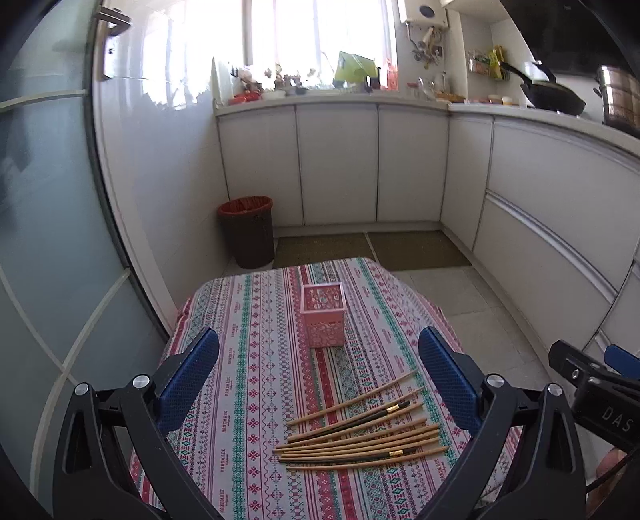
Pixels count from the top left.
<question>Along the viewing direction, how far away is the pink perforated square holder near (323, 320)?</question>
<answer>0.415 m or so.</answer>
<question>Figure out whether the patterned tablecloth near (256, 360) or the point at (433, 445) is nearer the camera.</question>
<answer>The point at (433, 445) is the nearer one.</answer>
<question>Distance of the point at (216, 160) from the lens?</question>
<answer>The point at (216, 160) sits about 1.058 m away.</answer>
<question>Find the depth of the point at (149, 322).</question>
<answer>It's 0.446 m away.</answer>
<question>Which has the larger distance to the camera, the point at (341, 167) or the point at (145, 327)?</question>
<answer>That's the point at (341, 167).</answer>
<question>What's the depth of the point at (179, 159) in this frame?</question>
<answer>0.720 m, roughly.</answer>
